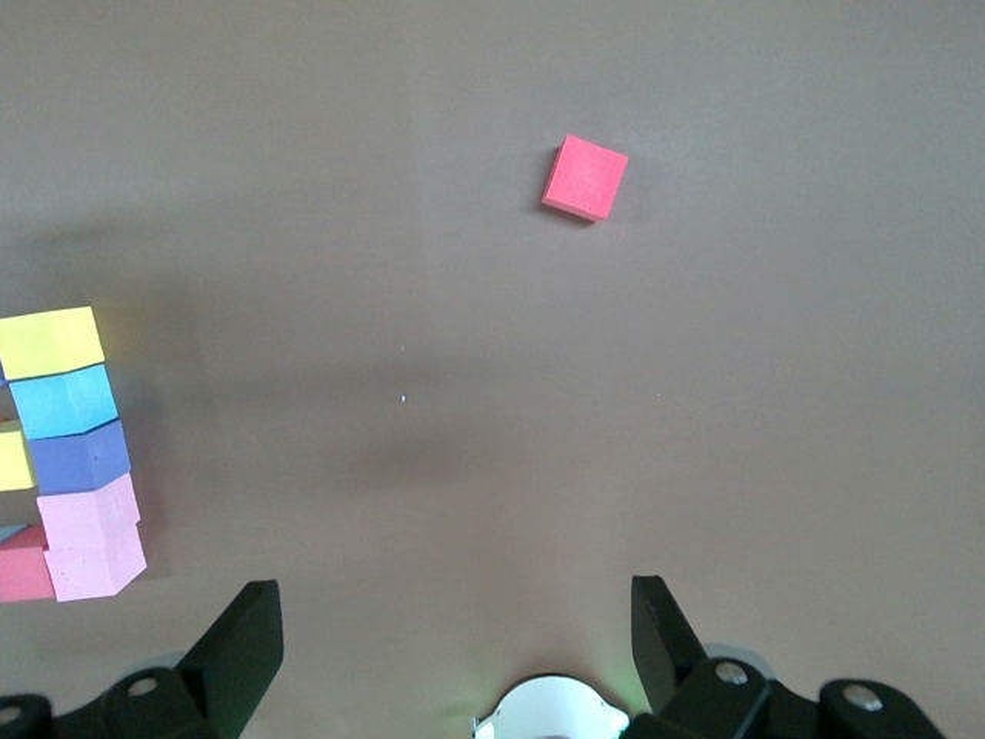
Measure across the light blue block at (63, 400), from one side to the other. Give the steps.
Real size ≈ 6.0 cm
Opposite edges: (59, 375), (70, 434)
Size in pixels = √((70 − 59)² + (434 − 375)²) = 60 px
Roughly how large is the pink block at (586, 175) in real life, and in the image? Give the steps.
Real size ≈ 6.3 cm
Opposite edges: (573, 212), (597, 145)
Size in pixels = √((597 − 573)² + (212 − 145)²) = 71 px
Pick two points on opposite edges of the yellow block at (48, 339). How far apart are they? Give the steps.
Real size ≈ 5.9 cm
Opposite edges: (45, 313), (54, 373)
Size in pixels = √((54 − 45)² + (373 − 313)²) = 61 px
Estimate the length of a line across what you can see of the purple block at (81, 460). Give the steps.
Real size ≈ 5.7 cm
Opposite edges: (75, 436), (88, 490)
Size in pixels = √((88 − 75)² + (490 − 436)²) = 56 px
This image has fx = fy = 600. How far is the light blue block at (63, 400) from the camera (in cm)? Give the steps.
Distance from the camera = focal length × real size ÷ size in pixels = 600 × 6.0 ÷ 60 = 60.0 cm
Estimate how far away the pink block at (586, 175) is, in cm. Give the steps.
Distance from the camera = focal length × real size ÷ size in pixels = 600 × 6.3 ÷ 71 = 53.2 cm
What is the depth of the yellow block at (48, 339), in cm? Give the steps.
Distance from the camera = focal length × real size ÷ size in pixels = 600 × 5.9 ÷ 61 = 58.0 cm
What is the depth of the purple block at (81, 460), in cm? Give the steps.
Distance from the camera = focal length × real size ÷ size in pixels = 600 × 5.7 ÷ 56 = 61.1 cm
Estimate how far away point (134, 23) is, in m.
0.575
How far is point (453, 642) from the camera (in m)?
0.707
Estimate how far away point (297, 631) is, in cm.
70.6
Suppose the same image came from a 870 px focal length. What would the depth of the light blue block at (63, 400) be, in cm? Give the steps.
Distance from the camera = focal length × real size ÷ size in pixels = 870 × 6.0 ÷ 60 = 87.0 cm
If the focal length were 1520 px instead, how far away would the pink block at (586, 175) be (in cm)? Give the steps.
Distance from the camera = focal length × real size ÷ size in pixels = 1520 × 6.3 ÷ 71 = 134.9 cm
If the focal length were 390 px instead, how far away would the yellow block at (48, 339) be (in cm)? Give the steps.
Distance from the camera = focal length × real size ÷ size in pixels = 390 × 5.9 ÷ 61 = 37.7 cm
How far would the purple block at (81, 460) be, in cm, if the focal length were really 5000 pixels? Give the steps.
Distance from the camera = focal length × real size ÷ size in pixels = 5000 × 5.7 ÷ 56 = 508.9 cm
